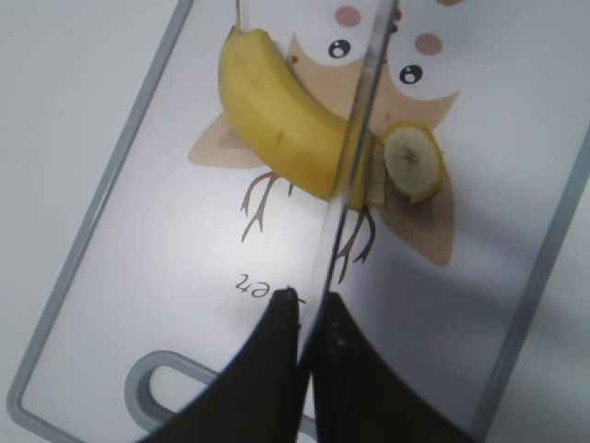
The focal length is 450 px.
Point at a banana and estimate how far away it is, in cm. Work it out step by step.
Position in the image: (412, 156)
Endpoints: (395, 123), (431, 196)
Size in pixels = sqrt((431 - 395)^2 + (196 - 123)^2) = 81 px
Actual size ≈ 3.7 cm
Distance = focal length * actual size / size in pixels = 450 * 3.7 / 81 = 20.6 cm
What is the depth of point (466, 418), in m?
0.20
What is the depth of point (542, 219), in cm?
20.0
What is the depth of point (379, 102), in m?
0.21
